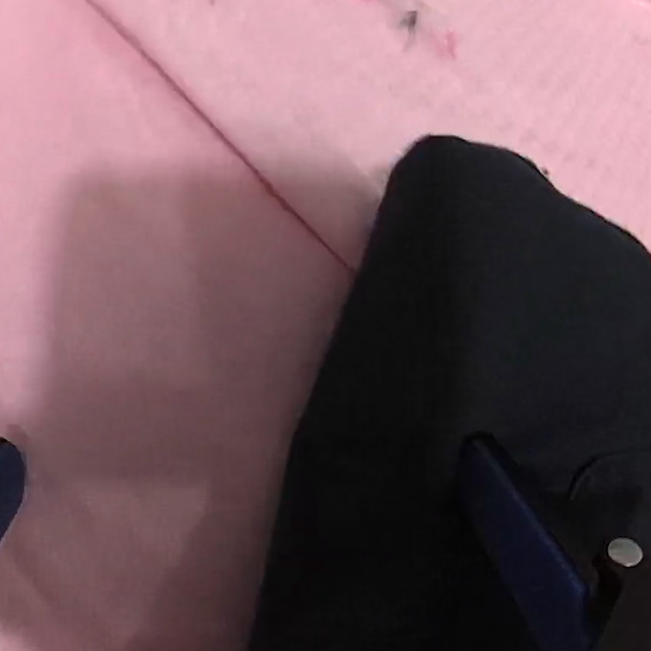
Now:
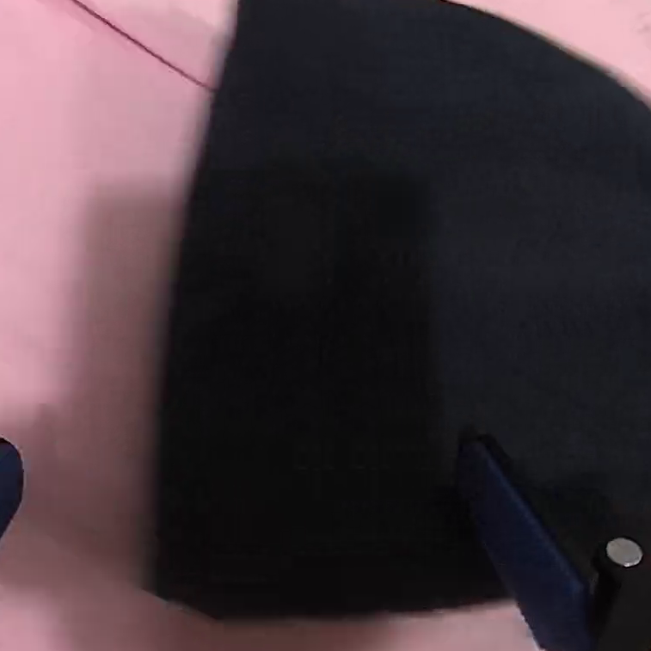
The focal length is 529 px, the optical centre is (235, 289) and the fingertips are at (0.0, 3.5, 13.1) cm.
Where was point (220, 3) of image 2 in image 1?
[359, 117]
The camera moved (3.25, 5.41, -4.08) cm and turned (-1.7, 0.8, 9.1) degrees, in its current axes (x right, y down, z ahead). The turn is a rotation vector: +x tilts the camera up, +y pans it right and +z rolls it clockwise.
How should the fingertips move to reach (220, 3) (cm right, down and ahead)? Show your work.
In image 1: (359, 117)
Lens distortion: significant, but it mostly cancels in the depth
Corrected for the turn = (359, 117) rotated by (1.7, -0.8, -9.1) degrees = (322, 83)
Parallax in x = 322 - 220 = 102 px
Pixels from centre = 322 - 235 = 87 px
Depth = (focal length * move right - pixels from centre * move ahead) / parallax = (529 * 3.25 - 87 * (-4.08)) / 102 = (1719.25 - (-354.96)) / 102 = 2074.21 / 102 = 20.3 cm
Right of the camera: about -0.7 cm
Down from the camera: about -12.3 cm
Offset = (right, down, depth) - fingertips = (-0.7, -12.3, 20.3) - (0.0, 3.5, 13.1) = (-0.7, -15.8, 7.2) cm
Would closing now pinch that exact spot? no
